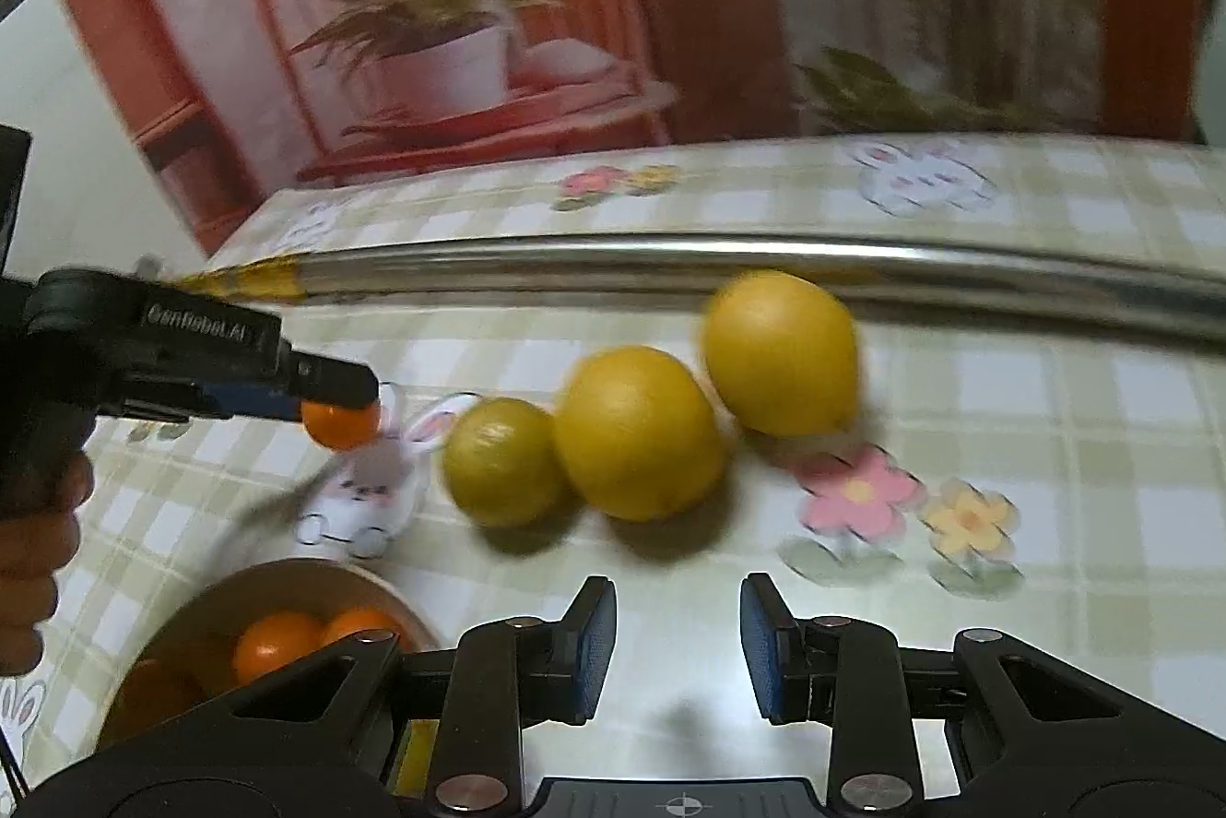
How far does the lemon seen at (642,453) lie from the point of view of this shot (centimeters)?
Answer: Approximately 23.4 cm.
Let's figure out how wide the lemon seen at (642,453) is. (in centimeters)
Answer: Approximately 5.6 cm.
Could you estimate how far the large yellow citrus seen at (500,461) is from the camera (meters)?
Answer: Approximately 0.252 m.
